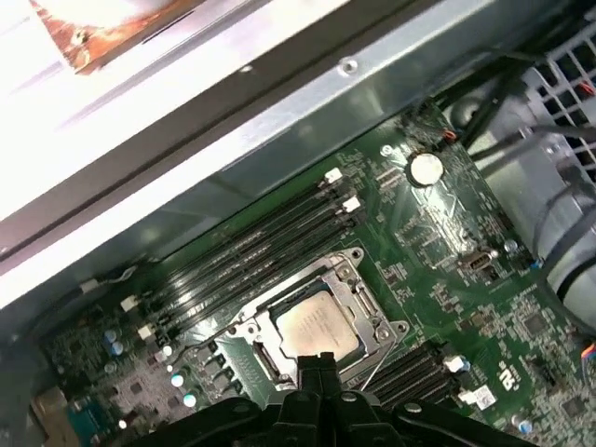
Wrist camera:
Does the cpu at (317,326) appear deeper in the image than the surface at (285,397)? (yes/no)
yes
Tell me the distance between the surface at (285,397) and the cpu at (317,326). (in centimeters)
about 12.2 centimeters
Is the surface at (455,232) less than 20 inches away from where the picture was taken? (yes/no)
yes
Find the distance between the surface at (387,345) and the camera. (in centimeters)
about 23.4 centimeters
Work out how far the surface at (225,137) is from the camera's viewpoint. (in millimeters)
about 90 millimeters
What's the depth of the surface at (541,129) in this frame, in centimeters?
about 24.5 centimeters
